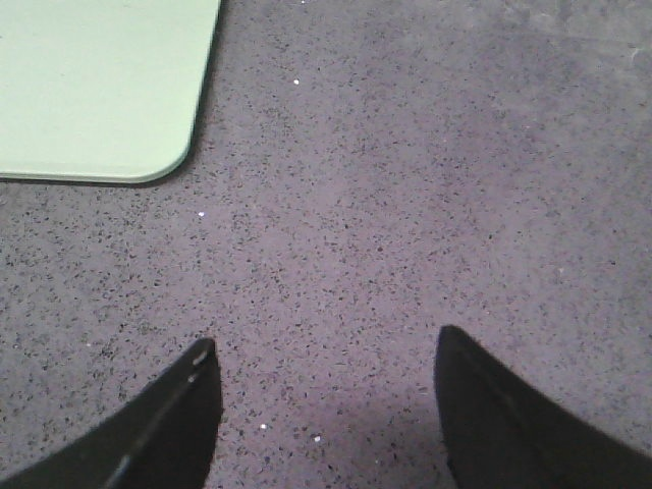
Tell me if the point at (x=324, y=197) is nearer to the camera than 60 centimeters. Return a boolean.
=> true
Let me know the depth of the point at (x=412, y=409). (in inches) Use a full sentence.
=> Measured from the camera, the point at (x=412, y=409) is 10.3 inches away.
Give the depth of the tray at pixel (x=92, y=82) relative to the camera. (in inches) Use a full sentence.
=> The z-distance from the camera to the tray at pixel (x=92, y=82) is 15.1 inches.
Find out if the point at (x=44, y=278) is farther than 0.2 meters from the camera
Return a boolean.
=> true
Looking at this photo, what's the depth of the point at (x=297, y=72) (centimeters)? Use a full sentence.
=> The z-distance from the camera to the point at (x=297, y=72) is 40.5 centimeters.
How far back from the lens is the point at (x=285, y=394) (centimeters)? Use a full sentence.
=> The range from the camera to the point at (x=285, y=394) is 26.3 centimeters.
